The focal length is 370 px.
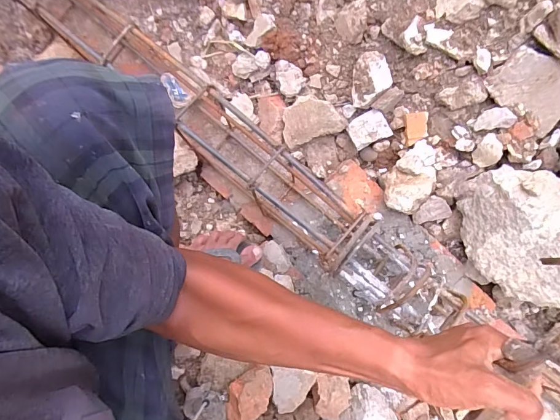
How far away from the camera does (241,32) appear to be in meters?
0.747

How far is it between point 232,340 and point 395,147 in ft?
1.684

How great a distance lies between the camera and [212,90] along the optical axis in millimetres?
587

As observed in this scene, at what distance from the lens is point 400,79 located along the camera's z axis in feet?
2.242

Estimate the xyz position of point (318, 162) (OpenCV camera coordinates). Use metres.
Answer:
(0.078, -0.095, 0.743)

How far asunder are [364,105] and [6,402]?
644 millimetres

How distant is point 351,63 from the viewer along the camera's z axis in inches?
27.81

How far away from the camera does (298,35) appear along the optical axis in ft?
2.388

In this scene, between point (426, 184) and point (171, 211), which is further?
point (426, 184)

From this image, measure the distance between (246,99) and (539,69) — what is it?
1.745 ft

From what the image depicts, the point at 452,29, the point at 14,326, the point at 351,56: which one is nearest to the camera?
the point at 14,326

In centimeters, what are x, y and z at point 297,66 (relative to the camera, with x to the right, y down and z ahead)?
(3.8, -29.0, 75.1)

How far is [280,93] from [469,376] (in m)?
0.616

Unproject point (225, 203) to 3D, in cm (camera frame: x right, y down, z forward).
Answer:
(-10.8, -1.3, 78.1)

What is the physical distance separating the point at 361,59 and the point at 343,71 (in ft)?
0.156

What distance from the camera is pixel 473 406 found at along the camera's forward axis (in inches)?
11.36

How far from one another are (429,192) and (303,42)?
0.381 m

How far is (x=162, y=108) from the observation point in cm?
34.4

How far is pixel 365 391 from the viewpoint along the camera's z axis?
62.5cm

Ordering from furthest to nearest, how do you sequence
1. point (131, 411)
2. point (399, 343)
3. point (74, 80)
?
1. point (131, 411)
2. point (399, 343)
3. point (74, 80)

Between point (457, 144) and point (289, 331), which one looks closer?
point (289, 331)

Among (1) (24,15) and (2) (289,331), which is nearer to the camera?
(2) (289,331)

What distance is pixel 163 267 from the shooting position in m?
0.311
